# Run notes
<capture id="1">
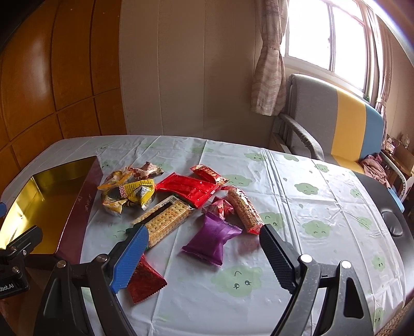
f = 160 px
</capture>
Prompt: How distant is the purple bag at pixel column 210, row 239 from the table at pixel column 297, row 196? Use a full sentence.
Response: The Euclidean distance from the table at pixel column 297, row 196 to the purple bag at pixel column 210, row 239 measures 22.1 cm.

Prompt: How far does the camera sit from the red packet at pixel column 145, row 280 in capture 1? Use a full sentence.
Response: Along the camera's viewing axis, the red packet at pixel column 145, row 280 in capture 1 is 15.4 cm out.

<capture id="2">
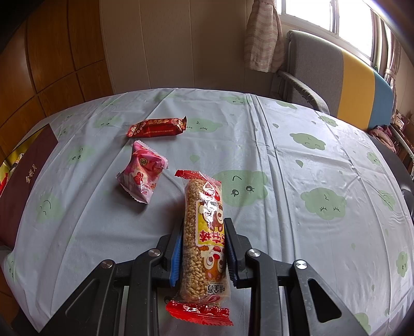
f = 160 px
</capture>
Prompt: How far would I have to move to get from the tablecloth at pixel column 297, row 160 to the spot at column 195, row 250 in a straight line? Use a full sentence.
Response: In the real scene, the tablecloth at pixel column 297, row 160 and the spot at column 195, row 250 are separated by 16.9 cm, point to point.

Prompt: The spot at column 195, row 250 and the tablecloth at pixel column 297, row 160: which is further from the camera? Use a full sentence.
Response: Ranking the spot at column 195, row 250 and the tablecloth at pixel column 297, row 160 by depth, the farther comes out as the tablecloth at pixel column 297, row 160.

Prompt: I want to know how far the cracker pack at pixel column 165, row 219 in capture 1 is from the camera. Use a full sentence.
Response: The cracker pack at pixel column 165, row 219 in capture 1 sits 23.0 cm from the camera.

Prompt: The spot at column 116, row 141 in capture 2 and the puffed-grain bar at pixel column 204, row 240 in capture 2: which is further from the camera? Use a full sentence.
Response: Checking the spot at column 116, row 141 in capture 2 against the puffed-grain bar at pixel column 204, row 240 in capture 2, the farther from the camera turns out to be the spot at column 116, row 141 in capture 2.

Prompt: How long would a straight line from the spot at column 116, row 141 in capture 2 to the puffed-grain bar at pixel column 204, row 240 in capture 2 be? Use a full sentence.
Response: The spot at column 116, row 141 in capture 2 and the puffed-grain bar at pixel column 204, row 240 in capture 2 are 19.7 cm apart.

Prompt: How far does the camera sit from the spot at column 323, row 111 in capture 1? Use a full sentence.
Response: The spot at column 323, row 111 in capture 1 lies at roughly 85.1 cm from the camera.

